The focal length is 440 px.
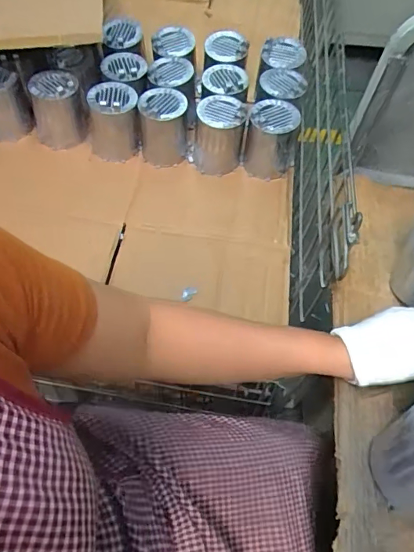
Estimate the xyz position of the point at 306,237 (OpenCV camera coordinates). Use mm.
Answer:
(156, -61, 702)

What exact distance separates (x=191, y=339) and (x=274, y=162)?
480mm

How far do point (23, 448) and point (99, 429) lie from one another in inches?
10.17

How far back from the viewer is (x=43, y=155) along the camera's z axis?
0.849 metres

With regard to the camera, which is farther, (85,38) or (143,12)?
(143,12)

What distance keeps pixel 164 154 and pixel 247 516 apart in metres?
0.598

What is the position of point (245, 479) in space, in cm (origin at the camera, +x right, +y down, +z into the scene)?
(5.0, 26.4, 58.9)

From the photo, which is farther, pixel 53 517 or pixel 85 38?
pixel 85 38

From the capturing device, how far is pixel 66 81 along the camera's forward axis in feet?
2.540

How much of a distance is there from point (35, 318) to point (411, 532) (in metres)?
0.380

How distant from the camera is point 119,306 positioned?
40.5cm

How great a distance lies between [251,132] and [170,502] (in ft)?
1.876

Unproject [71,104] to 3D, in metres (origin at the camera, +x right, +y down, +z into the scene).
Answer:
(-0.243, -0.309, 0.782)

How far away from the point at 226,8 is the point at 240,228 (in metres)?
0.624

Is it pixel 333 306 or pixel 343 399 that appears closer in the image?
pixel 343 399

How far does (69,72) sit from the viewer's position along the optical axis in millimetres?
795

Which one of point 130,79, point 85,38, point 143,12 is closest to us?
point 85,38

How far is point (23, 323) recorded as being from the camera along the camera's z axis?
0.294 metres

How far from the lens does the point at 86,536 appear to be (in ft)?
0.982

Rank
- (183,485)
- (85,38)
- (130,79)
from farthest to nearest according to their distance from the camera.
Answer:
(130,79), (85,38), (183,485)

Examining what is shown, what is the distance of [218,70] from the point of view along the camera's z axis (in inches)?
32.73

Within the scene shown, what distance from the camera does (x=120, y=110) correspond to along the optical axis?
74.8 cm

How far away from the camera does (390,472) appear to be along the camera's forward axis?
16.20 inches
